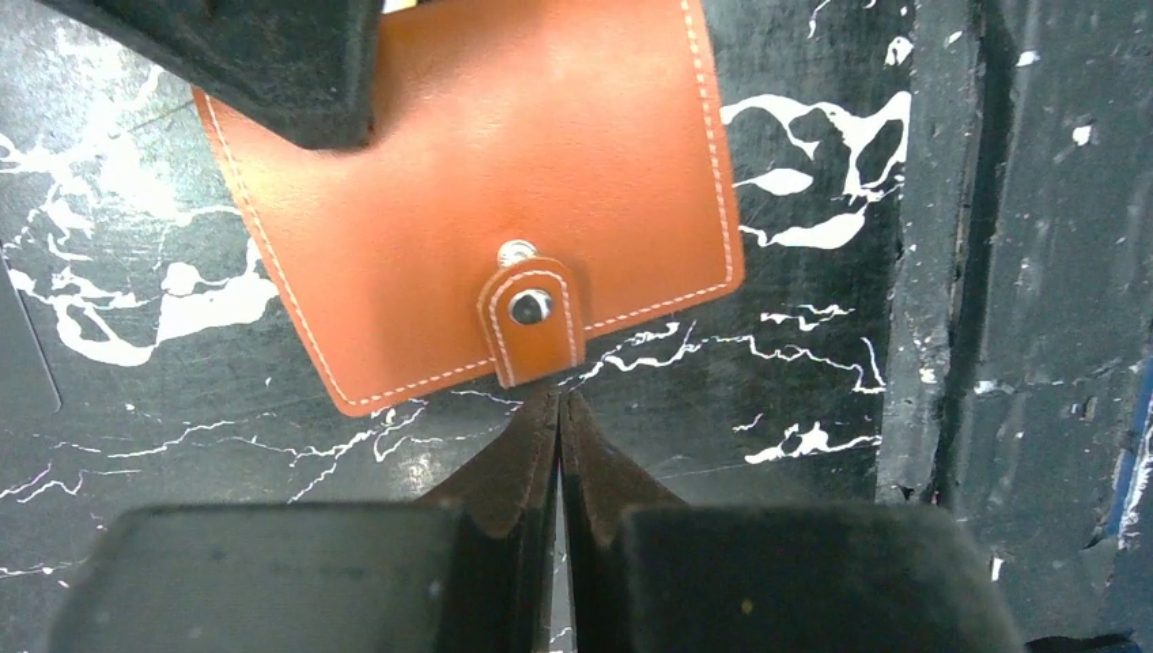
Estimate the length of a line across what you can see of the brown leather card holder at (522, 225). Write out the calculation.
Actual size: about 10.3 cm
Edges: (265, 261), (718, 110)
Apparent size = sqrt((718 - 265)^2 + (261 - 110)^2) = 478 px
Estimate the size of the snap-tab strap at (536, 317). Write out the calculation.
Actual size: about 2.1 cm
Edges: (485, 333), (579, 304)
Apparent size = sqrt((579 - 485)^2 + (333 - 304)^2) = 98 px
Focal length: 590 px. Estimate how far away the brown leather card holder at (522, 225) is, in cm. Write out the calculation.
Distance from the camera = focal length * actual size / apparent size = 590 * 10.3 / 478 = 12.7 cm
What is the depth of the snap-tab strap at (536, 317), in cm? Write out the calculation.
Distance from the camera = focal length * actual size / apparent size = 590 * 2.1 / 98 = 12.6 cm
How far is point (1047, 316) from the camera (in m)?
0.183
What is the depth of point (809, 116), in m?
0.149
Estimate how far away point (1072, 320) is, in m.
0.184
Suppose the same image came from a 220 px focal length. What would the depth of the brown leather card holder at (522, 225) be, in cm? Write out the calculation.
Distance from the camera = focal length * actual size / apparent size = 220 * 10.3 / 478 = 4.7 cm
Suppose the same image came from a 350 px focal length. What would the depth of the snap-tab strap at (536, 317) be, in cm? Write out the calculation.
Distance from the camera = focal length * actual size / apparent size = 350 * 2.1 / 98 = 7.5 cm
